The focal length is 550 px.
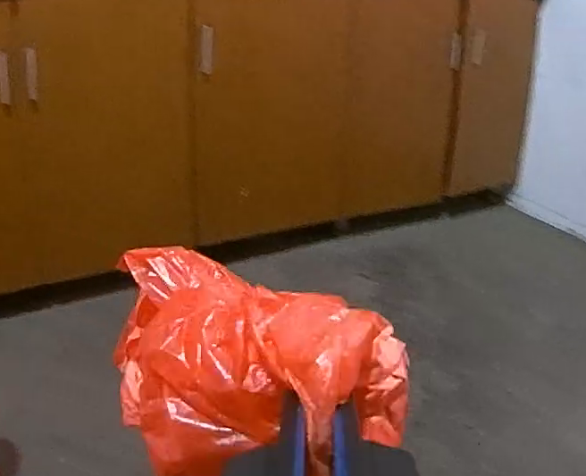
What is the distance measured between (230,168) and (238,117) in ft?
0.414

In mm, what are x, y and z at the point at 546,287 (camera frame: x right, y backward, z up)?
(682, -1367, -126)

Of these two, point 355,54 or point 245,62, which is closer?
point 245,62

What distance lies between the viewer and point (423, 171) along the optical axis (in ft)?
5.333

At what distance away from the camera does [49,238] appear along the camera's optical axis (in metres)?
1.160

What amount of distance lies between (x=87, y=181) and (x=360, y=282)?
2.308 ft

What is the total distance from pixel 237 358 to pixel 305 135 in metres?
1.287

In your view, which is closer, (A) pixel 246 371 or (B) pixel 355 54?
(A) pixel 246 371

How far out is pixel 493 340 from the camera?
45.02 inches

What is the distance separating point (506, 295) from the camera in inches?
52.00

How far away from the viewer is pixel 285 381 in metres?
0.120

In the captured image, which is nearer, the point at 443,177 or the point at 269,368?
the point at 269,368

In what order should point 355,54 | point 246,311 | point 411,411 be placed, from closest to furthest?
point 246,311 < point 411,411 < point 355,54

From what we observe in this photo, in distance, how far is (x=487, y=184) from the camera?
70.49 inches

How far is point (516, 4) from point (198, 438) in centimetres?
178.9

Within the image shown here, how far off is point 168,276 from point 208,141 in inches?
44.83

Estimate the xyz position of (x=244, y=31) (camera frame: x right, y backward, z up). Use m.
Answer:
(-0.114, -1.198, 0.475)

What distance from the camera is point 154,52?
111.8 cm

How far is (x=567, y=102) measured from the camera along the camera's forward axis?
63.40 inches

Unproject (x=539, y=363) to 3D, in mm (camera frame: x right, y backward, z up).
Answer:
(524, -1066, -263)

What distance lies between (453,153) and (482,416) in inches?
37.59

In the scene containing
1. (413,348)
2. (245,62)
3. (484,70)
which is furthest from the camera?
(484,70)

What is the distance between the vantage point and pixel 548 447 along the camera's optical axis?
0.840 m
